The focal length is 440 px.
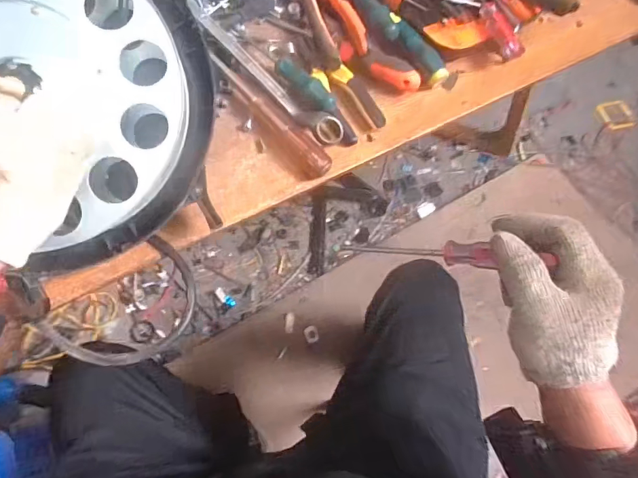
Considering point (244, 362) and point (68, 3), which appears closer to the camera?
point (68, 3)

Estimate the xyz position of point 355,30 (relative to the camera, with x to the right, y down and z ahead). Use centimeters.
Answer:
(4.1, -24.3, 49.7)

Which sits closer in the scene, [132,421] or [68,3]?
[68,3]

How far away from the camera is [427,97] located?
0.532 m

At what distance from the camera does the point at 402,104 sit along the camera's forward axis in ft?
1.739

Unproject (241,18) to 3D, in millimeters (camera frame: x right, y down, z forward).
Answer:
(-95, -267, 508)

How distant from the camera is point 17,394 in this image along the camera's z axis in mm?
1014

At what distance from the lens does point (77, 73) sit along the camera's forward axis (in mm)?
344

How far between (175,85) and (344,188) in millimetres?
936

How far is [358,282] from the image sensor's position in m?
1.165

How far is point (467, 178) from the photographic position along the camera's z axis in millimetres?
1359

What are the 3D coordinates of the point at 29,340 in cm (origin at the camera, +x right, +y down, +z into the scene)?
(-67.7, 23.2, 102.6)

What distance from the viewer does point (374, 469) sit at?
21.90 inches

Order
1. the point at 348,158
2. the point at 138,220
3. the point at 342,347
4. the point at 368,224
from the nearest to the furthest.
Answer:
the point at 138,220 → the point at 348,158 → the point at 342,347 → the point at 368,224

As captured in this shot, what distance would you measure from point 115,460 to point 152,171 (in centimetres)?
37.0

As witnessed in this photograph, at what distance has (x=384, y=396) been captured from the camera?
56.6 centimetres

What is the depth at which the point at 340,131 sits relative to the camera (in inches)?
19.31

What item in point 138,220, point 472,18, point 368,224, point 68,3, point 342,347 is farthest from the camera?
point 368,224

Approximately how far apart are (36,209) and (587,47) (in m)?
0.642

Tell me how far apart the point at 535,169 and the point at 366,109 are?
3.478 feet

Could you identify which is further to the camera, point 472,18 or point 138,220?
point 472,18

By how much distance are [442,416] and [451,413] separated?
13 millimetres

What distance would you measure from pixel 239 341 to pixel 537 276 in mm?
887
